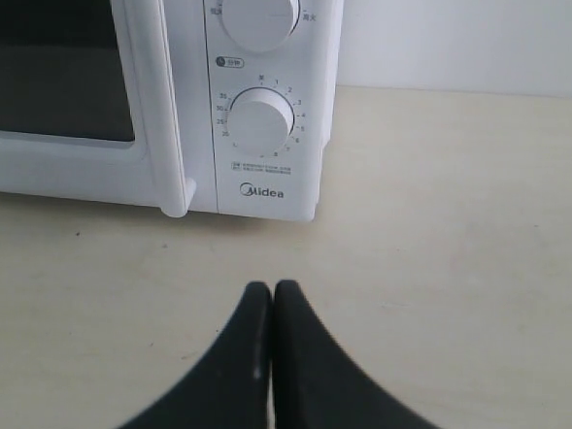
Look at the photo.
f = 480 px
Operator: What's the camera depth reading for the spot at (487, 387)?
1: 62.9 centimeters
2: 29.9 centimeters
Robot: 2
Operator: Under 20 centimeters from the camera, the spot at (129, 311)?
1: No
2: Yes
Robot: 1
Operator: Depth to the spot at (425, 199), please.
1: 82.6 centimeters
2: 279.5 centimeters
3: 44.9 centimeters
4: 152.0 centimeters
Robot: 3
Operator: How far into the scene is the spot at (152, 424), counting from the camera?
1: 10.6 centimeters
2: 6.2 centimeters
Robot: 2
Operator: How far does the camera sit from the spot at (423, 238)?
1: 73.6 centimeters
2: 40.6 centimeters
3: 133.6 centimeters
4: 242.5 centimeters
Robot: 2
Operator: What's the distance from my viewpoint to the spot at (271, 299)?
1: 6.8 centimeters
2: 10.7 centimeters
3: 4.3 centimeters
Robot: 2
